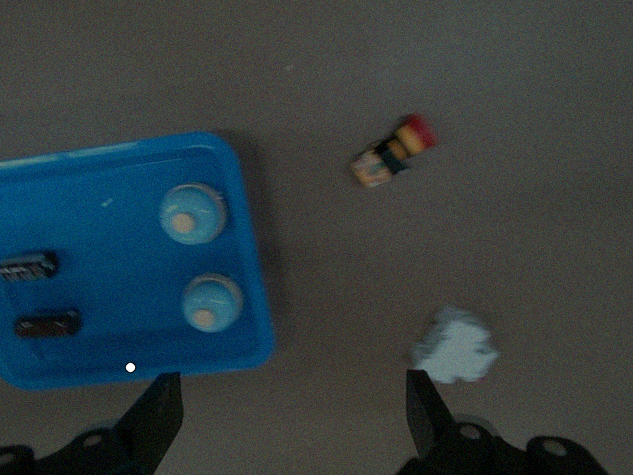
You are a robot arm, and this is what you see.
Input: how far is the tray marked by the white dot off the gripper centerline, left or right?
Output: Left by 213 millimeters
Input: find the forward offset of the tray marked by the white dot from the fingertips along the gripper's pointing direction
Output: 281 millimeters
